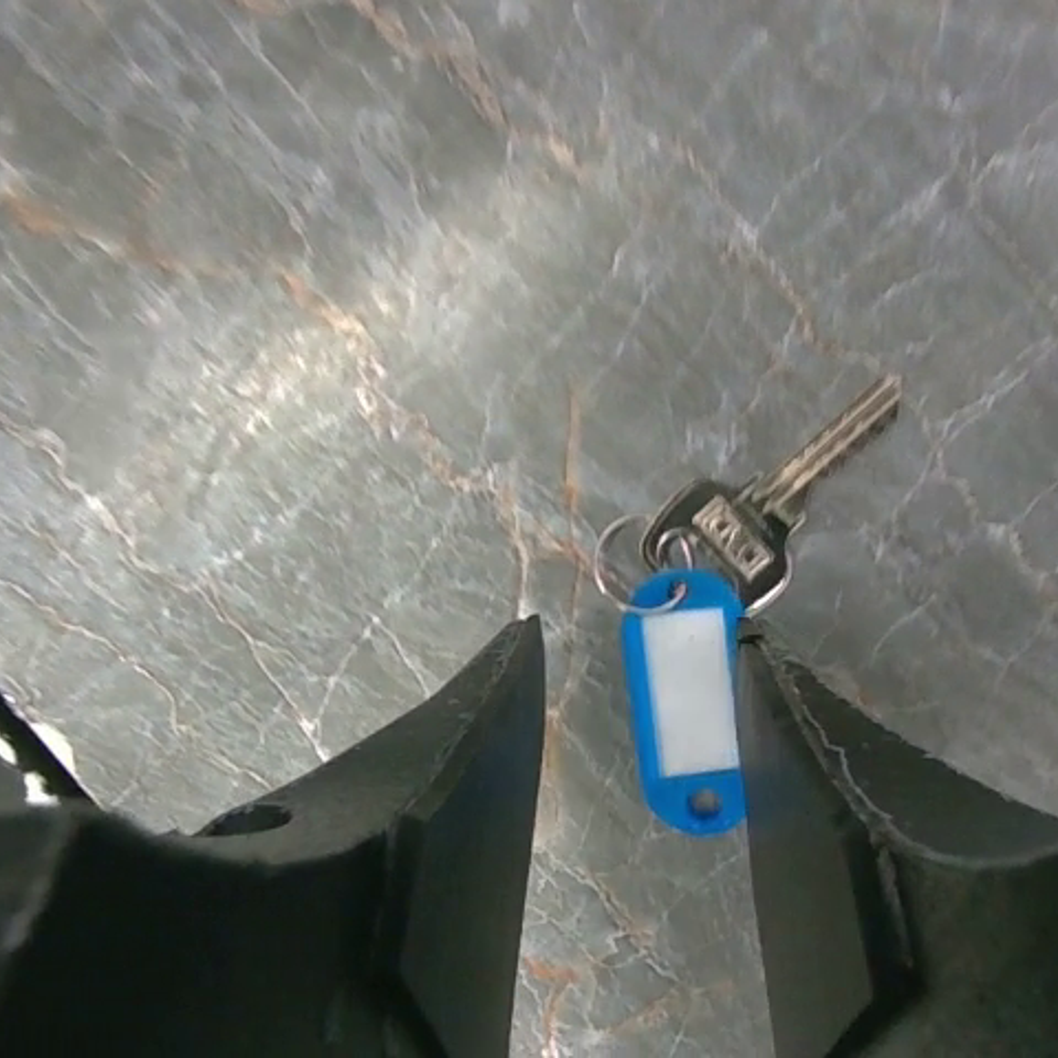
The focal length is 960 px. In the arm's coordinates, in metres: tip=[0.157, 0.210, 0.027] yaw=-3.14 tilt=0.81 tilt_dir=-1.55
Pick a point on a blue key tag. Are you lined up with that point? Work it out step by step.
Blue key tag: at (675, 629)
Spot straight below the gripper: (640, 622)
Offset right in the image ≈ 0.006 m
Offset up in the image ≈ -0.001 m
Image right, in the arm's axes = (cos(yaw), sin(yaw)) = (cos(-3.14), sin(-3.14)) = (-1.000, -0.002)
Image up, in the arm's axes = (-sin(yaw), cos(yaw)) = (0.002, -1.000)
Move = offset right · image right + offset up · image up = 0.006 · (-1.000, -0.002) + (-0.001) · (0.002, -1.000) = (-0.006, 0.001) m
New position = tip + move = (0.157, 0.210) + (-0.006, 0.001) = (0.151, 0.211) m
Distance to move = √((-0.006)² + 0.001²) = 0.006 m
Lined up (within 0.02 m)? 0.006 < 0.02, so yes
